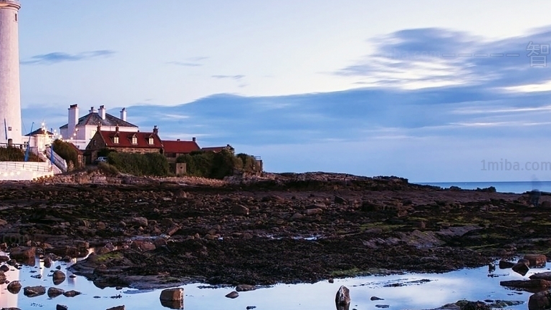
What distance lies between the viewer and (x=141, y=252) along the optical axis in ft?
54.4

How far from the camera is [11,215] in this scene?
27550mm

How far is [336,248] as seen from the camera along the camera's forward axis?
718 inches

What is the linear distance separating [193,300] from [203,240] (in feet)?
21.6

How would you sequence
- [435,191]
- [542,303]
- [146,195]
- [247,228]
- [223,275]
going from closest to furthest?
1. [542,303]
2. [223,275]
3. [247,228]
4. [146,195]
5. [435,191]

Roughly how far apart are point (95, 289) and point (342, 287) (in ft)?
15.1

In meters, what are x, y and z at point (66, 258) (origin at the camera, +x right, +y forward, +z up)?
(-5.28, 16.56, -2.60)

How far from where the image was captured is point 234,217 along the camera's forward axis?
92.3ft

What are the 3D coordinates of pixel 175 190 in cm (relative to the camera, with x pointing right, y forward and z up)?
(-843, 5575, -296)

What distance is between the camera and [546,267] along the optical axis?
1673cm

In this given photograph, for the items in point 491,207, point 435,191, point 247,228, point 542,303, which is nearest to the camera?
point 542,303

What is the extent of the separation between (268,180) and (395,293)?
60.9 meters

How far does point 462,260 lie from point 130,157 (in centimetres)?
6002

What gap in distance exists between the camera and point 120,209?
31.8 meters

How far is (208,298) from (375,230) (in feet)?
36.3

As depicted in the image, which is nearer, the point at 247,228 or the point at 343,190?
the point at 247,228

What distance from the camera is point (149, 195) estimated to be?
4593 cm

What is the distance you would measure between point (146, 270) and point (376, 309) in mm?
5338

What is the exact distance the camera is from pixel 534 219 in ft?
92.7

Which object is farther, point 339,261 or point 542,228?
point 542,228

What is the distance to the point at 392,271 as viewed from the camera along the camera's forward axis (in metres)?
15.5

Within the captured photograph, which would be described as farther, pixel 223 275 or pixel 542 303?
pixel 223 275

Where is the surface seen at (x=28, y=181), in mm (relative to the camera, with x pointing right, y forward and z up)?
(-21006, 55303, -2280)
